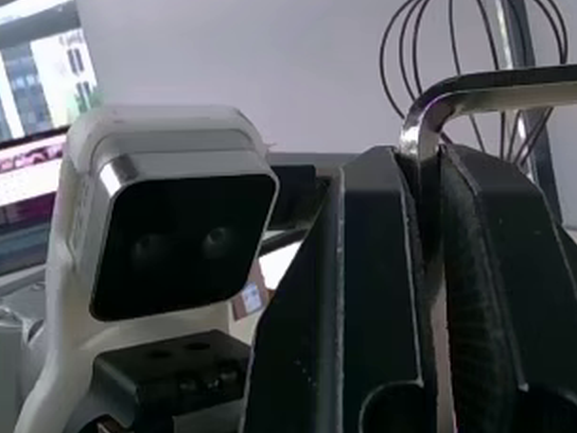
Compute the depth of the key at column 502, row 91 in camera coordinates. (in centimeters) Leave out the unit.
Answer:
10
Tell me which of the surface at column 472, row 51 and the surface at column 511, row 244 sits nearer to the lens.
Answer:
surface at column 511, row 244
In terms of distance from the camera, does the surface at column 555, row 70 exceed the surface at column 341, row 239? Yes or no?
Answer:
yes
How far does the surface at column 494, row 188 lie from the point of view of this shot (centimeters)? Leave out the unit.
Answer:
8
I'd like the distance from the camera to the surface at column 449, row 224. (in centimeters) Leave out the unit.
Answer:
8
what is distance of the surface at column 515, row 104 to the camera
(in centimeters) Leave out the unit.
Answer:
10
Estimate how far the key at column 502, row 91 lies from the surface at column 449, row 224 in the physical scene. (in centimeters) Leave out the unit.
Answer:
2
